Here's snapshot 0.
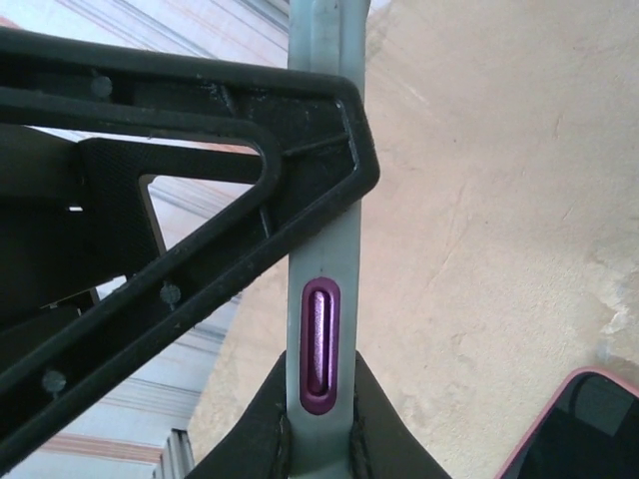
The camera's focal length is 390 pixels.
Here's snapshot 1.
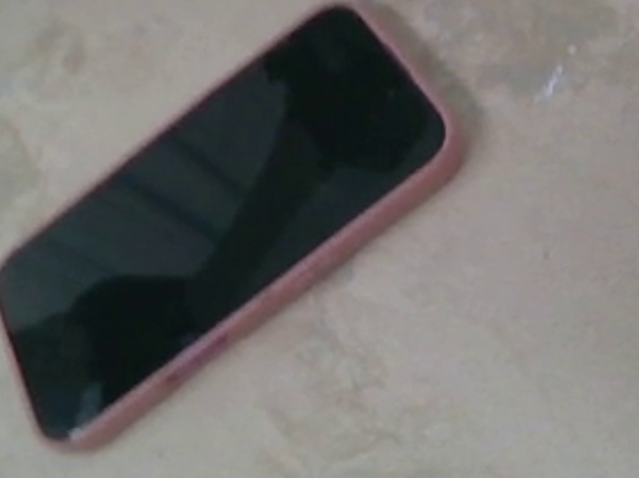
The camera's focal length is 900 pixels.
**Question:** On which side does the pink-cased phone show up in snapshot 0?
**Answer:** right

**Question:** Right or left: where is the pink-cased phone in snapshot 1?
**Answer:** left

